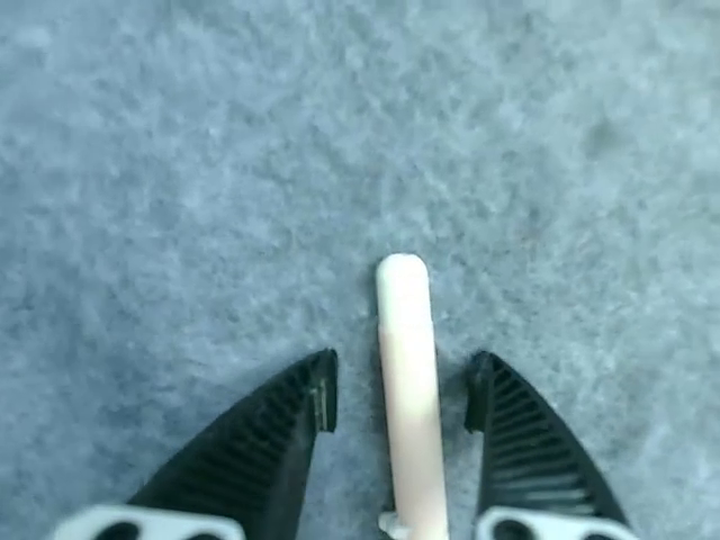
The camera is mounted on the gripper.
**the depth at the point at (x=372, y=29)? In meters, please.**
approximately 0.12 m

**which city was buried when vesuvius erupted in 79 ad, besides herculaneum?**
pompeii

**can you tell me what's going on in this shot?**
a gripper's two black ribbed fingers are on either side of a slim, pale pen-like object lying on a mottled grey-blue surface.

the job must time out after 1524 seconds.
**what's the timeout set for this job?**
the timeout is 1524 seconds.

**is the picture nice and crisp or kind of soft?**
it's kind of soft and a bit blurry overall.

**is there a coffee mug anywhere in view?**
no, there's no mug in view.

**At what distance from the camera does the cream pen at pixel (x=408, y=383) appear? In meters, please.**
approximately 0.12 m

